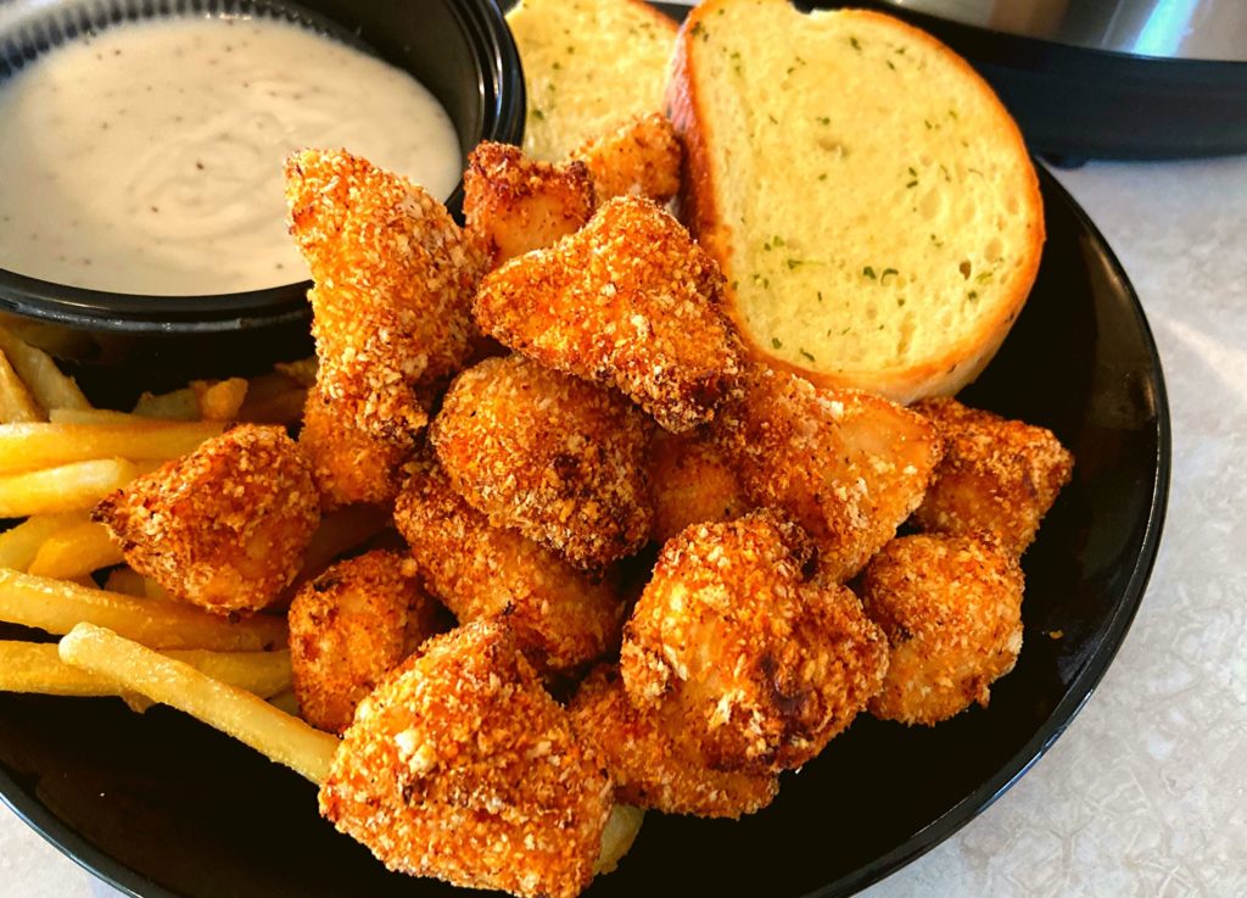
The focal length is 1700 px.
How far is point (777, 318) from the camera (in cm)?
46.8
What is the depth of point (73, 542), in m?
0.392
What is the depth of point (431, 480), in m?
0.395
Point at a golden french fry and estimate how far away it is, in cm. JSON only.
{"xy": [202, 698], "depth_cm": 36.8}
